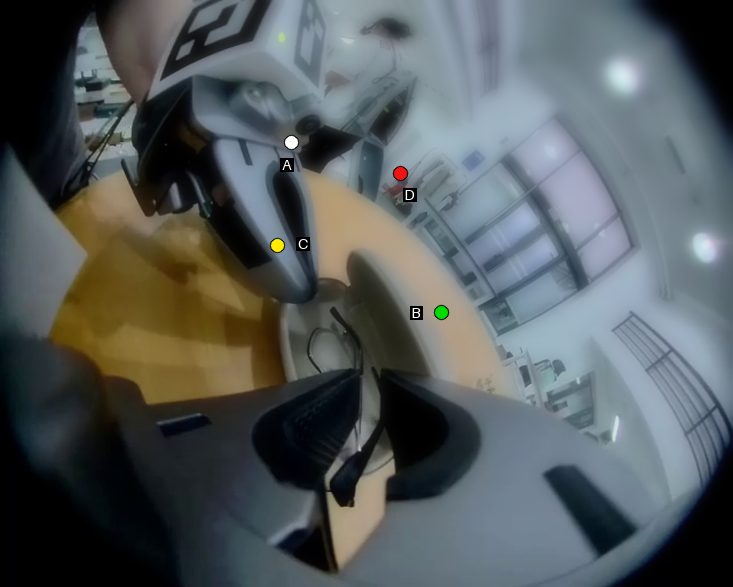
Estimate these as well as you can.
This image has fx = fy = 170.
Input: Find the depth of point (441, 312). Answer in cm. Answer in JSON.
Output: {"estimate_cm": 36.8}
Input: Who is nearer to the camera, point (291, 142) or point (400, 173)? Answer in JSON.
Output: {"estimate": "point (291, 142)"}
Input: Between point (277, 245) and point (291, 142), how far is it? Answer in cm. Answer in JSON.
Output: {"estimate_cm": 8.2}
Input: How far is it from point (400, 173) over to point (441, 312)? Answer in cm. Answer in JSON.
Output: {"estimate_cm": 444.8}
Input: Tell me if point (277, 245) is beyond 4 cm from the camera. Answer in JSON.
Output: {"estimate": true}
